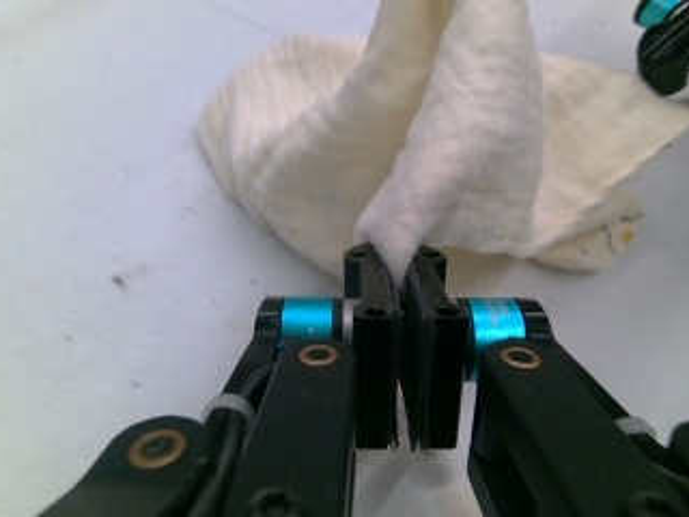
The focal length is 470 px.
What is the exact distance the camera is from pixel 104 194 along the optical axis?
0.207 metres

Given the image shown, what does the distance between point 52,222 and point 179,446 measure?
179mm

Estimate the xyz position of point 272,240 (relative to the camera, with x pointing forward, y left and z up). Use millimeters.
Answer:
(197, 30, 8)

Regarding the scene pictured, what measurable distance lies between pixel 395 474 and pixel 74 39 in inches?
11.32

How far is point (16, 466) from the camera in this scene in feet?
0.474

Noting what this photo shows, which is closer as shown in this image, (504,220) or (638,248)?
(504,220)

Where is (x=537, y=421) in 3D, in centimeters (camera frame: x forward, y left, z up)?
(5.8, -2.4, -2.0)

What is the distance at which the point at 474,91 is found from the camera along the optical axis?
0.334ft

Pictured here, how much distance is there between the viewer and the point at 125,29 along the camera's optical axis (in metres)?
0.278

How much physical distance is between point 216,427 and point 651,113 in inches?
7.11

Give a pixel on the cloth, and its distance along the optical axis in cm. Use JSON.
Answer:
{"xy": [446, 162], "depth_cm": 10.3}

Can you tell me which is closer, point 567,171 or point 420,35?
point 420,35

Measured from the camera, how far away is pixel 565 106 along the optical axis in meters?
0.173

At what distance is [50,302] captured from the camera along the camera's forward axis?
17.6 cm

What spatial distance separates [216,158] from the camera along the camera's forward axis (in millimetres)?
211

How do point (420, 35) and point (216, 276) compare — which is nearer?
point (420, 35)

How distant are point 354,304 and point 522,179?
0.234ft

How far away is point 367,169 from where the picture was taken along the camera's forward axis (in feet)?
0.478
